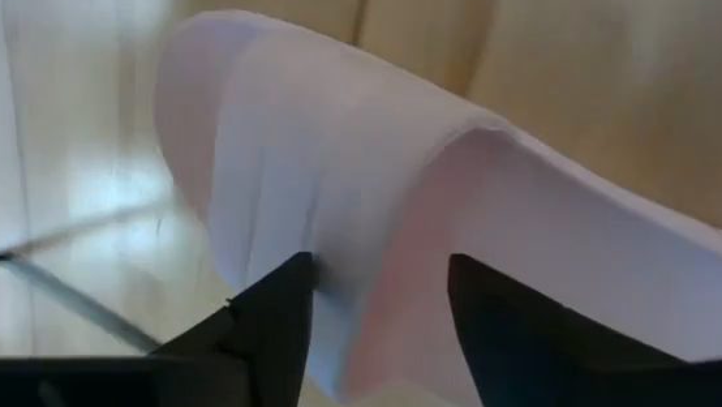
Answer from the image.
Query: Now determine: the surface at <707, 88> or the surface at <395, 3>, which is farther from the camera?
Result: That's the surface at <395, 3>.
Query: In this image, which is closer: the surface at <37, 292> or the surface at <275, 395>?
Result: The nearer one is the surface at <275, 395>.
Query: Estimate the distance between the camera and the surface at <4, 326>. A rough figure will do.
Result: That's 327 mm.
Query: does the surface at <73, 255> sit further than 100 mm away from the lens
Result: Yes
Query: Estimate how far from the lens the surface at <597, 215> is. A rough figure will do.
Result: About 133 mm.
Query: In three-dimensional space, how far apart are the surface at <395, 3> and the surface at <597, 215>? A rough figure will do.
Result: Approximately 95 mm.
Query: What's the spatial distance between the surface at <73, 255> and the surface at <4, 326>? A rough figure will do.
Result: Estimated: 140 mm.
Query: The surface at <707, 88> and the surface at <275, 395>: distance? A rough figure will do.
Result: About 132 mm.
